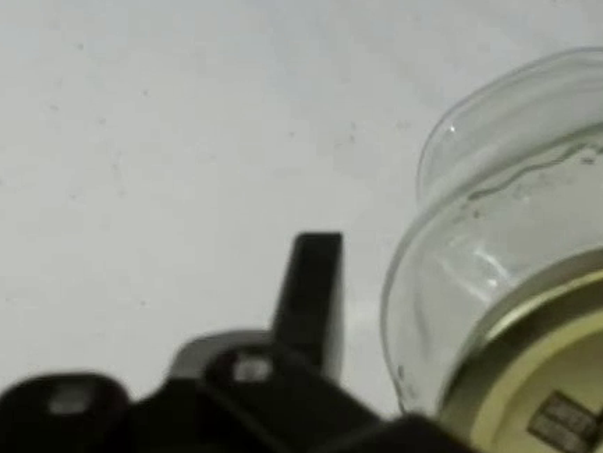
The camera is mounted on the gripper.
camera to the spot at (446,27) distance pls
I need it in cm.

30.3 centimeters

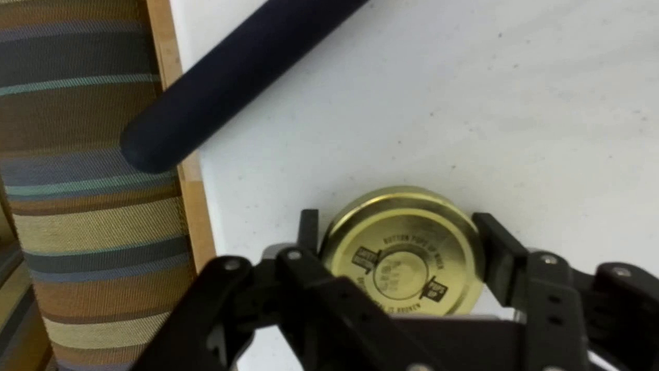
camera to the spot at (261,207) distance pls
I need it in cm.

17.2 centimeters

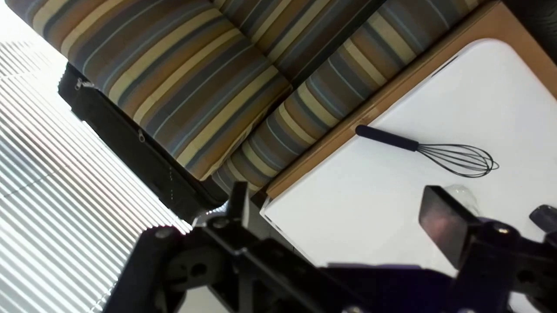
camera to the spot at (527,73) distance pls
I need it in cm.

56.6 centimeters

